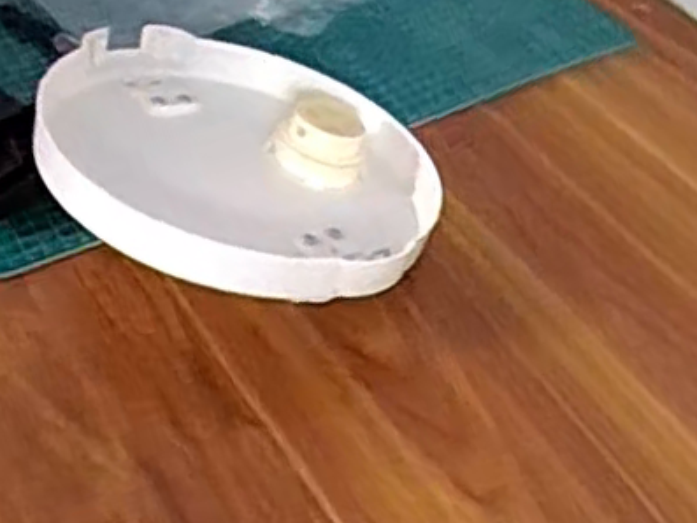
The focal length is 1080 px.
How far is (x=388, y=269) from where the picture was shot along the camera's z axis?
19.77 inches

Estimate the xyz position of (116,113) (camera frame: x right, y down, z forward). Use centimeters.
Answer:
(-12.3, -7.8, 57.7)

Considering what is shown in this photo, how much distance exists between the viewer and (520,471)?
485 millimetres

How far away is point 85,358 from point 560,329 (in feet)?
0.77

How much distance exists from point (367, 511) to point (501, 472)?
0.06 metres

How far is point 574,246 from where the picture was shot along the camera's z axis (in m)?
0.57

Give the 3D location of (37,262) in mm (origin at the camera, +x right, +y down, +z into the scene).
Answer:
(-159, 1, 559)

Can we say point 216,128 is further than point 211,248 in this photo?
Yes

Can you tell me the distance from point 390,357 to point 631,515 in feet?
0.43

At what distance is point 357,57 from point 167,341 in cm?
26.8

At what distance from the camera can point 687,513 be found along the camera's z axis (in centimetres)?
48.0

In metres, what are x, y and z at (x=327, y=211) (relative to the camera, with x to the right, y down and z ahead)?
(-0.010, -0.025, 0.539)

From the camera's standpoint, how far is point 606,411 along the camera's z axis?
0.51m

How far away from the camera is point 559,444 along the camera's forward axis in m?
0.50

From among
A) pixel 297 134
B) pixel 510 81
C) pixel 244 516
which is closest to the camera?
pixel 244 516

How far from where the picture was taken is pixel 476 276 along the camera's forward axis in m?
0.55

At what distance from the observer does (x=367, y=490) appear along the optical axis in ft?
1.54

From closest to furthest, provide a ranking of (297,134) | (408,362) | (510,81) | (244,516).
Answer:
(244,516), (408,362), (297,134), (510,81)

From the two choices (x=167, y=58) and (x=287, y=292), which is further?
(x=167, y=58)

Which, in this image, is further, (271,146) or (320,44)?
(320,44)

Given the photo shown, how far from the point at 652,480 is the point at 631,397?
4.7cm

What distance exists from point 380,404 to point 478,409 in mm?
46

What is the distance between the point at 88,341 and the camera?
1.709 ft
